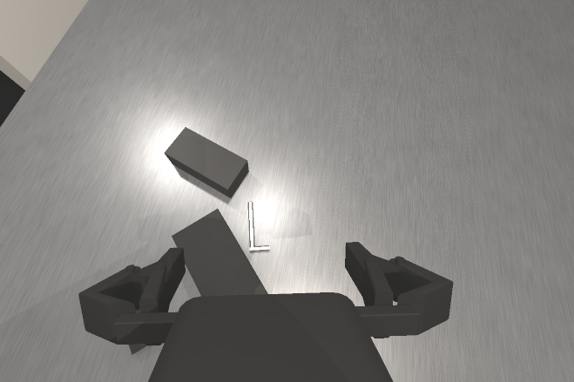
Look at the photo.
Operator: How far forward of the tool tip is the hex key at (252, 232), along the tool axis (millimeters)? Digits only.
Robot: 184
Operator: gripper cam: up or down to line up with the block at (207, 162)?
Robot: up
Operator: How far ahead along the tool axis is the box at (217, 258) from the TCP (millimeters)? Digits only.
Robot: 98
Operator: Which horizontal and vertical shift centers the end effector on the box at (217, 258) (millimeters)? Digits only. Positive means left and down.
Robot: (+48, +57)
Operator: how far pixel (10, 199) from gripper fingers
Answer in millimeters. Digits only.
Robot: 431
